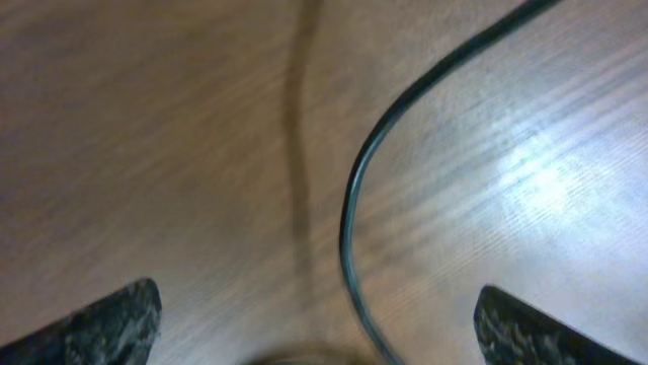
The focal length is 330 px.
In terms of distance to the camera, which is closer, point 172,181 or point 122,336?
point 122,336

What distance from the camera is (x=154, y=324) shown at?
9.1 cm

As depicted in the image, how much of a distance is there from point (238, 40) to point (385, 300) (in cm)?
14.4

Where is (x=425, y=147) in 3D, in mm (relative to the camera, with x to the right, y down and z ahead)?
(49, -17, 160)

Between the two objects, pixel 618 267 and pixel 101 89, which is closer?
pixel 101 89

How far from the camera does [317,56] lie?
5.64 inches

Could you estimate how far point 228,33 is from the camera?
13.5 cm

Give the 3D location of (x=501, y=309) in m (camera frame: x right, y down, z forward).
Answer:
(0.046, 0.033, 0.084)

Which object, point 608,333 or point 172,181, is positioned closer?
point 172,181

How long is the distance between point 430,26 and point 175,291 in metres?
0.17

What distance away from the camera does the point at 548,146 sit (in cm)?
17.2

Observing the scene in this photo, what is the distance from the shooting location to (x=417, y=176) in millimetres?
163

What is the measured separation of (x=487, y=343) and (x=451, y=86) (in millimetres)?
113

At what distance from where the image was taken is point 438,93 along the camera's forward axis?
0.16 metres

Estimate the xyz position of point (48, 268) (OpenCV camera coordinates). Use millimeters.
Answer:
(-120, 37, 141)

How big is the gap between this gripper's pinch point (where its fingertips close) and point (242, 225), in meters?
0.07

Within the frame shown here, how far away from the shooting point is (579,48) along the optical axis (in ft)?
0.54

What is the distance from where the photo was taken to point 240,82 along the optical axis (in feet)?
0.46

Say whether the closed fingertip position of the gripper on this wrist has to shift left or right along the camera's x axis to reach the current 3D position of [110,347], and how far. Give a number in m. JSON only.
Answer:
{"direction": "left", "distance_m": 0.047}

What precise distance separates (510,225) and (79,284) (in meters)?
0.21

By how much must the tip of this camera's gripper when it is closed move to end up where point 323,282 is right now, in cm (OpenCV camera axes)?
(0.0, 1.6, 7.0)

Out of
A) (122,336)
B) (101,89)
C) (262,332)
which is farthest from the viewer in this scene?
(262,332)

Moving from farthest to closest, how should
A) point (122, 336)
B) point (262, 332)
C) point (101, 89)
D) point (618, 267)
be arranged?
point (618, 267) → point (262, 332) → point (101, 89) → point (122, 336)

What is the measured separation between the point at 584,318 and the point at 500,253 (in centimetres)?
8.0

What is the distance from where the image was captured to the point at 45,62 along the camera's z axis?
12.6cm

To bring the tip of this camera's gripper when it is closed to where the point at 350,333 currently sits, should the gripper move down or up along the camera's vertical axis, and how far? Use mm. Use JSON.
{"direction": "down", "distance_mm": 45}

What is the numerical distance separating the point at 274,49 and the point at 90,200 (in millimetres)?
101
